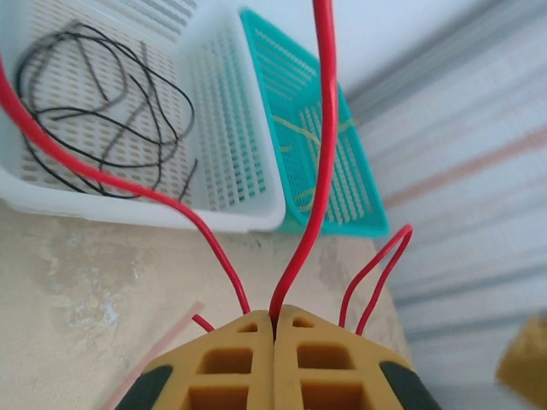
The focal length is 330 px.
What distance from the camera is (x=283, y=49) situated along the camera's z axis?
566mm

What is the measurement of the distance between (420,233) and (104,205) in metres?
0.686

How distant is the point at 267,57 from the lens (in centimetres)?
57.0

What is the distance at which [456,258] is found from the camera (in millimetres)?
681

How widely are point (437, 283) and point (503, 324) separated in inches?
5.18

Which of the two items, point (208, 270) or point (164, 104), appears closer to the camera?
point (208, 270)

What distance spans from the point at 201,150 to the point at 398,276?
554mm

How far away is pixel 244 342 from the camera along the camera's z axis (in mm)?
73

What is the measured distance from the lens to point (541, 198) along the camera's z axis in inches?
23.72

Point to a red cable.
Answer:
(320, 170)

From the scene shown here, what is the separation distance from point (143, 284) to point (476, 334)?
2.105 feet

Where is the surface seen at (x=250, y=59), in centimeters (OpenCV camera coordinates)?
(-2.5, -18.7, 43.2)

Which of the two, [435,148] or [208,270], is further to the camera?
[435,148]

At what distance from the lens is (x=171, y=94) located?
17.48 inches

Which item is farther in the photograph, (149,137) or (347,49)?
(347,49)

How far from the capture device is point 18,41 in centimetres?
31.4

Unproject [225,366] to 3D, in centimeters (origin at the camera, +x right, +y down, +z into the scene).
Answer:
(-1.0, 3.6, 7.2)

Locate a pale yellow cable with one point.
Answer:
[308, 134]

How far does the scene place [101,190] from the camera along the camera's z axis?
314mm
